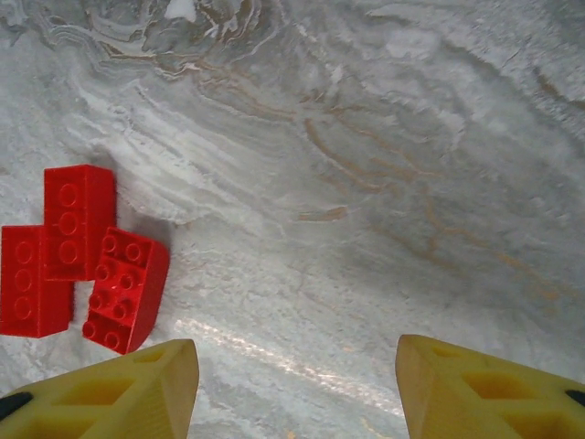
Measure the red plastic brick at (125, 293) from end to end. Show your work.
Actual size ≈ 6.2 cm
Endpoints: (112, 349), (140, 235)
Size in pixels = √((140 − 112)² + (349 − 235)²) = 117 px
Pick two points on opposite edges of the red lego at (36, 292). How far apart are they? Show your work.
Actual size ≈ 6.2 cm
Endpoints: (36, 226), (36, 337)
Size in pixels = 337 − 226 = 111 px
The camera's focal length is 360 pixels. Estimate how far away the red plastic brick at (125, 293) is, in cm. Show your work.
Distance = focal length × actual size ÷ size in pixels = 360 × 6.2 ÷ 117 = 19.1 cm
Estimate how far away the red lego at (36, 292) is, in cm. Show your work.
Distance = focal length × actual size ÷ size in pixels = 360 × 6.2 ÷ 111 = 20.1 cm
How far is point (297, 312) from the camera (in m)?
0.181
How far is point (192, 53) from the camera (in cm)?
20.4
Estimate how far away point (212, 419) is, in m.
0.192
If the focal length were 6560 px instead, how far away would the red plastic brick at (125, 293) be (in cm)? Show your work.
Distance = focal length × actual size ÷ size in pixels = 6560 × 6.2 ÷ 117 = 347.6 cm
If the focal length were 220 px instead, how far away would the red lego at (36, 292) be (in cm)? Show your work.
Distance = focal length × actual size ÷ size in pixels = 220 × 6.2 ÷ 111 = 12.3 cm
